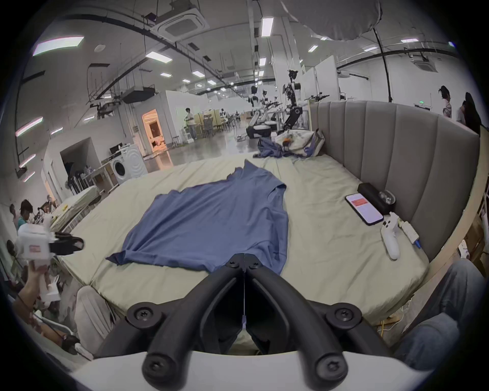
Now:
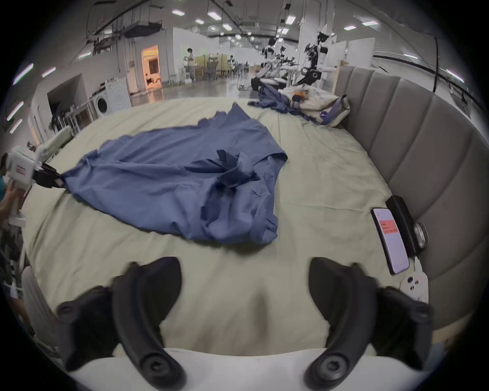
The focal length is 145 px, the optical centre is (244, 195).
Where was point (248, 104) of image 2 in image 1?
[253, 157]
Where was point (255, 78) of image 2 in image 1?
[249, 127]
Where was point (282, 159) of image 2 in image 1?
[284, 187]
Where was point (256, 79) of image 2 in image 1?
[250, 128]
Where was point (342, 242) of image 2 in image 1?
[325, 216]
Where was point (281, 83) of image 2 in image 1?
[272, 125]
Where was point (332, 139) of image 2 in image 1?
[315, 165]
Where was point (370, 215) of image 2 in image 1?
[344, 200]
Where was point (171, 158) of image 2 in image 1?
[220, 200]
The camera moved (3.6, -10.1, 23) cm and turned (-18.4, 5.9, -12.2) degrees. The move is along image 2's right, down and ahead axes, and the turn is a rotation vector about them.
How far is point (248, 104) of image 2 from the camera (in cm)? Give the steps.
In image 1: (253, 157)
Lens distortion: too large to triangulate
Depth ≈ 64.4 cm
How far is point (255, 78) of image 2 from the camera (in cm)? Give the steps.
In image 1: (249, 127)
Lens distortion: too large to triangulate
Depth ≈ 294.2 cm
